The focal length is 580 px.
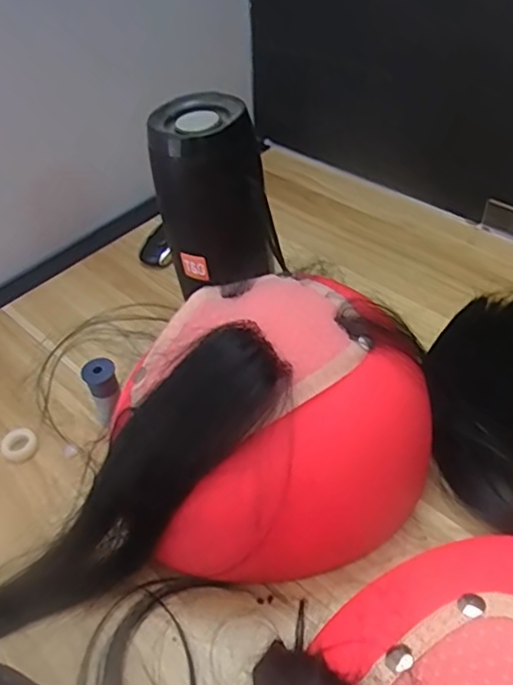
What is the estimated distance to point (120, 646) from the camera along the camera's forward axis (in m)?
0.311

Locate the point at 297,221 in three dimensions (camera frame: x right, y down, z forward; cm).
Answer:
(3.7, -10.8, 52.1)

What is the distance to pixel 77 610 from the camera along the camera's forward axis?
1.066ft

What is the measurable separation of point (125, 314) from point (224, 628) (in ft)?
0.893

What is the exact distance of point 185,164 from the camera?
345mm

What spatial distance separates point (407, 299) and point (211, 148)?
22.0 cm

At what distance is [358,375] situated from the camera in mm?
287

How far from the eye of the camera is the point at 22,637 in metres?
0.319

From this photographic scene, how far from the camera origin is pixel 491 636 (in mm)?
194

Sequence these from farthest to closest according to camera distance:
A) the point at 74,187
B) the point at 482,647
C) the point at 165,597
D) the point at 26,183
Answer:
the point at 74,187, the point at 26,183, the point at 165,597, the point at 482,647

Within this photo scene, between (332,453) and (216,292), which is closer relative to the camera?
(332,453)

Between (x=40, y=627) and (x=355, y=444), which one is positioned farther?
(x=40, y=627)

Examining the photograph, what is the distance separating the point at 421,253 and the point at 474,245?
50 mm

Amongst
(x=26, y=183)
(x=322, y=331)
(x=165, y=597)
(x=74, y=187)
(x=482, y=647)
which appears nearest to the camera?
(x=482, y=647)

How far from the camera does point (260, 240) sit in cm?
36.9

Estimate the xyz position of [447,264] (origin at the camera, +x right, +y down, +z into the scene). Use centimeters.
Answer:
(16.7, -6.8, 51.1)

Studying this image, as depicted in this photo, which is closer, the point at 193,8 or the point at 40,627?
the point at 40,627

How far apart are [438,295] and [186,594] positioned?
0.305 metres

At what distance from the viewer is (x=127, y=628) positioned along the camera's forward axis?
317 millimetres

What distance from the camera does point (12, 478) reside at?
1.283 ft

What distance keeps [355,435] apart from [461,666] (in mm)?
113

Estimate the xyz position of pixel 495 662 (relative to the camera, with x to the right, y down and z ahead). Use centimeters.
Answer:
(7.7, 10.3, 18.7)

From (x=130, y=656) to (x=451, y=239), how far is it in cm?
42.2
